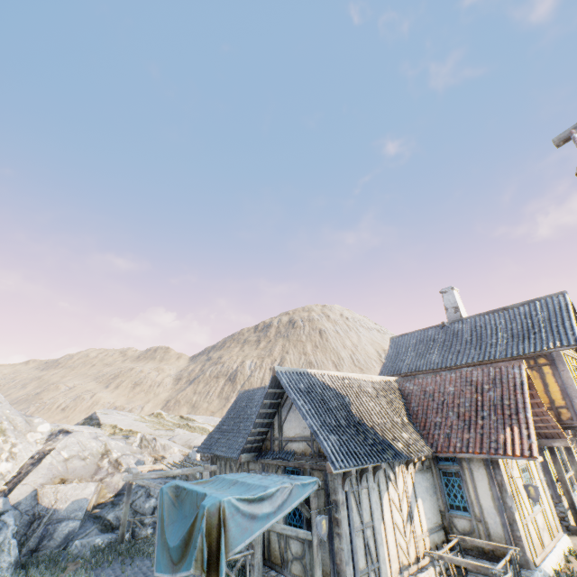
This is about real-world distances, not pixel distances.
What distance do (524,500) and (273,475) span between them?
27.5ft

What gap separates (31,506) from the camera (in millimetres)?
13469

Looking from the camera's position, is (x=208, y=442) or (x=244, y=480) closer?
(x=244, y=480)

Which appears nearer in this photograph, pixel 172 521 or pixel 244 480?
pixel 172 521

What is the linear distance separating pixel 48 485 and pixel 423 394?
18.8 meters

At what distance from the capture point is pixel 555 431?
11.5 metres

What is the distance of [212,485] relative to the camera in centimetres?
859

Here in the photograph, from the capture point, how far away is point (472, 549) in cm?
940

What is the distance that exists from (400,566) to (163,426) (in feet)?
84.0

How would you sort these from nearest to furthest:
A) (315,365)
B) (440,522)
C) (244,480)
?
(244,480), (440,522), (315,365)

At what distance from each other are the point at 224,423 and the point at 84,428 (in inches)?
692

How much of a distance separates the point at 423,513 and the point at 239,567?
6.46 m

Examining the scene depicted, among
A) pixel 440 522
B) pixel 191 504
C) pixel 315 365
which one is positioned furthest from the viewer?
pixel 315 365

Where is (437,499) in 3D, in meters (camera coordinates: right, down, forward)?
(5.43, 7.69, 10.49)

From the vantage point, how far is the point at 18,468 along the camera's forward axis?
14086mm

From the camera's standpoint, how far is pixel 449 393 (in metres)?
12.1

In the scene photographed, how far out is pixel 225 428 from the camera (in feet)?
49.3

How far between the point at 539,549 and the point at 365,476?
242 inches

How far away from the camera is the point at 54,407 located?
246ft

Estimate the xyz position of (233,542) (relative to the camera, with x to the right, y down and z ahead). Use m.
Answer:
(-1.20, 5.50, 6.25)

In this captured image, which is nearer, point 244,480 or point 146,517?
point 244,480

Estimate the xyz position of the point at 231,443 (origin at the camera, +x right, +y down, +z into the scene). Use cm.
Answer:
(-264, 712, 1328)

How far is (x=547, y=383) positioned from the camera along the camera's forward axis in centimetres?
1291
